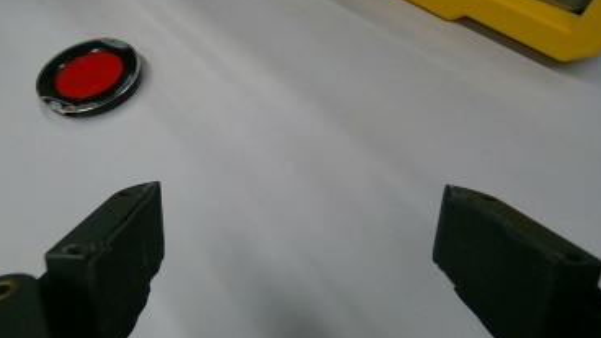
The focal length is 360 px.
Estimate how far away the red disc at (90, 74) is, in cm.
20.8
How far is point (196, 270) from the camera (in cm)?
15.0
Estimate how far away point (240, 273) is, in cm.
14.7
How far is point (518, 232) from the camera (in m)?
0.07
